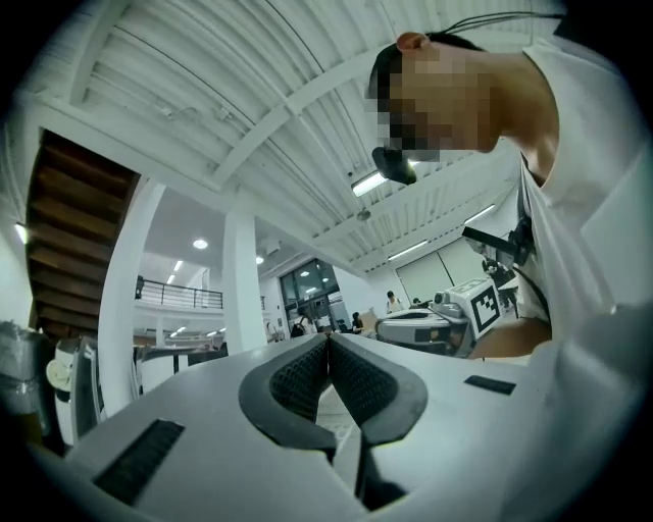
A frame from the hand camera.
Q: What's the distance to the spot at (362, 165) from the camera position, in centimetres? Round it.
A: 197 cm
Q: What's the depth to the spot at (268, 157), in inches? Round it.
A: 61 in
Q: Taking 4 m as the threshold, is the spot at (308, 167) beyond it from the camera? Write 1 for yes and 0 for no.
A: 0
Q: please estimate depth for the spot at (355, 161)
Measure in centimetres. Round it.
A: 189 cm
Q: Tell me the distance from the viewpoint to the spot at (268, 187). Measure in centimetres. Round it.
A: 190 cm
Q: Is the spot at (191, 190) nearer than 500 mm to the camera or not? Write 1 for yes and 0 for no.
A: 0
